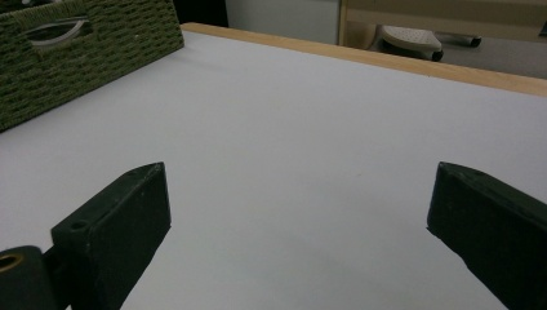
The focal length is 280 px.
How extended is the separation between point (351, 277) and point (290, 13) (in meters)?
1.559

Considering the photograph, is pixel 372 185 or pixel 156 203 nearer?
pixel 156 203

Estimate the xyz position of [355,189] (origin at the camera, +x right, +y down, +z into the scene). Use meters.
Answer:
(0.073, 0.031, 0.250)

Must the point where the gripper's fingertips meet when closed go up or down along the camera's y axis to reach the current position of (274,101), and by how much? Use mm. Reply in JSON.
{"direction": "up", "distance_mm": 76}

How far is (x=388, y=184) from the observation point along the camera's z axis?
9.87 inches

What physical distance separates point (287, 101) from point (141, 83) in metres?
0.241

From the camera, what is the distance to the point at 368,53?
47.7 cm

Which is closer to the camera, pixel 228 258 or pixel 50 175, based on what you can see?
pixel 228 258

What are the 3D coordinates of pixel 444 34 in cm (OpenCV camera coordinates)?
(115.5, -81.0, 187.4)

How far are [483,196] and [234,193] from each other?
20.7 cm

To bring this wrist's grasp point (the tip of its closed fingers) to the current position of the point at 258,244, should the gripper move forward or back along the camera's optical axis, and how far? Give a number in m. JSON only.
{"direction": "forward", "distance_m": 0.105}

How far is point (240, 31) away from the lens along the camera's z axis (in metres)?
0.615

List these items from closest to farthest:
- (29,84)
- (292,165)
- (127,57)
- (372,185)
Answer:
(372,185) → (292,165) → (29,84) → (127,57)

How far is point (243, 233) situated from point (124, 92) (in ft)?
1.055

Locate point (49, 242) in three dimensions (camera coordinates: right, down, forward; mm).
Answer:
(-188, 74, 234)

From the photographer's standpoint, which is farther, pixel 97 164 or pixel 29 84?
pixel 29 84

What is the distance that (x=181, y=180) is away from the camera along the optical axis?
0.902 ft

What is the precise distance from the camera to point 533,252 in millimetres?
63

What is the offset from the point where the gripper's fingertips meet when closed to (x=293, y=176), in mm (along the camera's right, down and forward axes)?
(11, 14, 155)

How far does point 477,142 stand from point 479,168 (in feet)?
0.130

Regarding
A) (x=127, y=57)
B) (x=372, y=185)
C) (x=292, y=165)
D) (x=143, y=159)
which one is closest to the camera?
(x=372, y=185)

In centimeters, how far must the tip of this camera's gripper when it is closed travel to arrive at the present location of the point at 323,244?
12.2

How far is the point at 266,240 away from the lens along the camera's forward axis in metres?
0.219

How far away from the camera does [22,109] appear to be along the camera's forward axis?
370 millimetres

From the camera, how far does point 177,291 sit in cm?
19.5

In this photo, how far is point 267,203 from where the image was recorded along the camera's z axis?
0.246m

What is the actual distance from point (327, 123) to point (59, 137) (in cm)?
33.0
